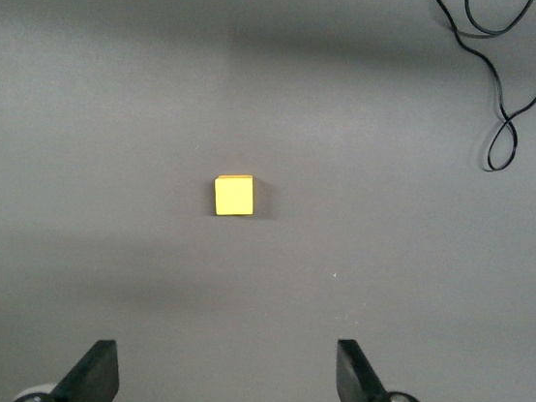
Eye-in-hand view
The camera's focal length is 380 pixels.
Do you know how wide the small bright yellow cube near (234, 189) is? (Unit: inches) 1.9 inches
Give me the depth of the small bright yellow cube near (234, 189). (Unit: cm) 49.7 centimetres
